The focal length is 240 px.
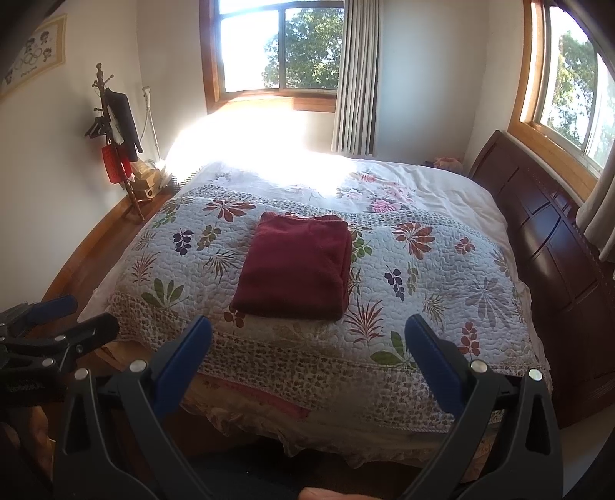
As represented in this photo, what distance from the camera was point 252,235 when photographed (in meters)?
0.685

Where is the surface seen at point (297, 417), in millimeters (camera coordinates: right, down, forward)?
(-30, 435, 516)

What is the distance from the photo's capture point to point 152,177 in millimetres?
2266

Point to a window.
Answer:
(280, 46)

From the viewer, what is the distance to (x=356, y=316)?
0.496m

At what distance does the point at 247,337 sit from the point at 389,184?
114.2cm

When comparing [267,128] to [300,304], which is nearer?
[300,304]

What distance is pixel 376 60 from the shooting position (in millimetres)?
1377

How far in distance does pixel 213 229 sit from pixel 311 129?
180.0cm

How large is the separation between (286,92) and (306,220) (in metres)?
1.973

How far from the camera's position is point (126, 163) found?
1.785 metres

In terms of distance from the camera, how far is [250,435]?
2.650 feet

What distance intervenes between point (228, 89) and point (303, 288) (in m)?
2.573

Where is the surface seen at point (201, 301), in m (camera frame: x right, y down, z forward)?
(-0.270, 0.122, 0.545)

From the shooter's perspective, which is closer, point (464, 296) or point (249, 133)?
point (464, 296)

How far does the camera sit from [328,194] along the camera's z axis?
123.3 centimetres

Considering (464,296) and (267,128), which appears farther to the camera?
(267,128)

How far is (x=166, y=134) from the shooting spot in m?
2.312
